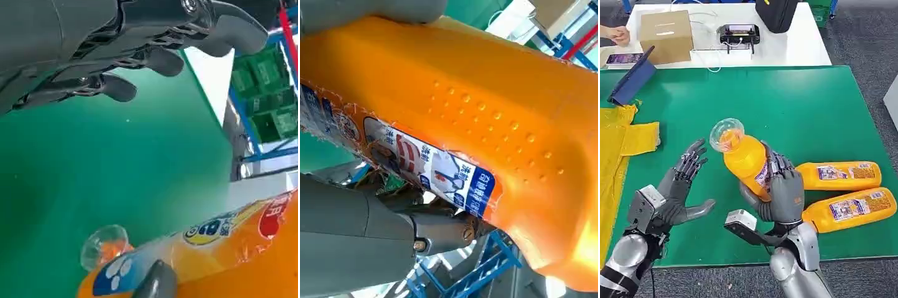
I need to know: is the surface at (93, 256) over 800 millimetres from the camera? True or false?
Answer:
False
I need to know: is the surface at (86, 245) over 600 millimetres from the camera? True or false?
Answer:
False
I need to know: is the surface at (75, 250) over 540 millimetres from the camera? True or false?
Answer:
False
I need to know: is the surface at (161, 230) over 400 millimetres from the camera? True or false?
Answer:
True
